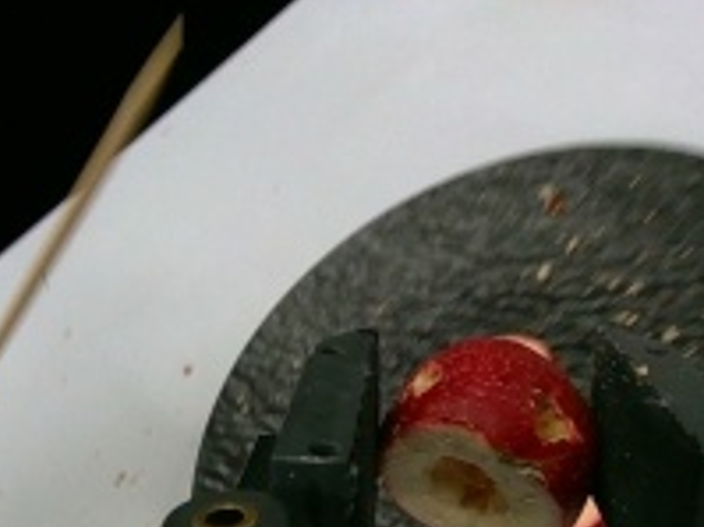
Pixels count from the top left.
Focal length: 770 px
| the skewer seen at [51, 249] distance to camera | 49.7cm |
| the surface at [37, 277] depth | 48.3cm |
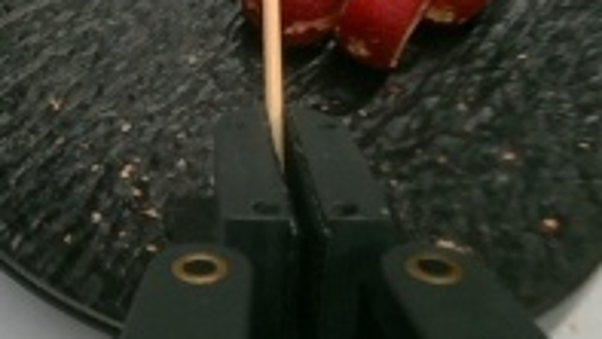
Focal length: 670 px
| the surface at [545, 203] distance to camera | 16.9cm |
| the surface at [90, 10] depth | 18.4cm |
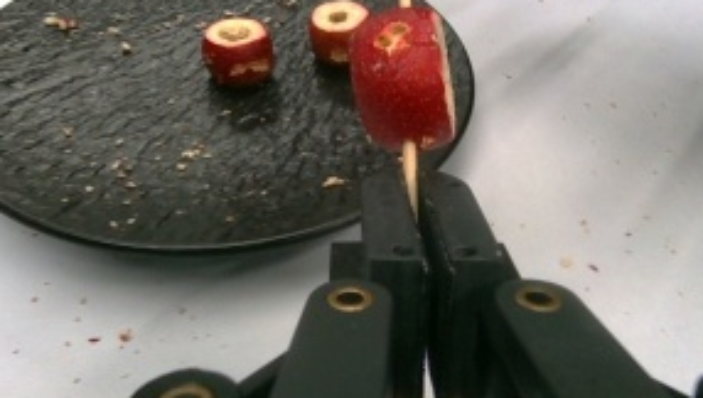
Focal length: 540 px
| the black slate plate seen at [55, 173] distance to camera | 17.7cm |
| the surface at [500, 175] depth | 21.5cm |
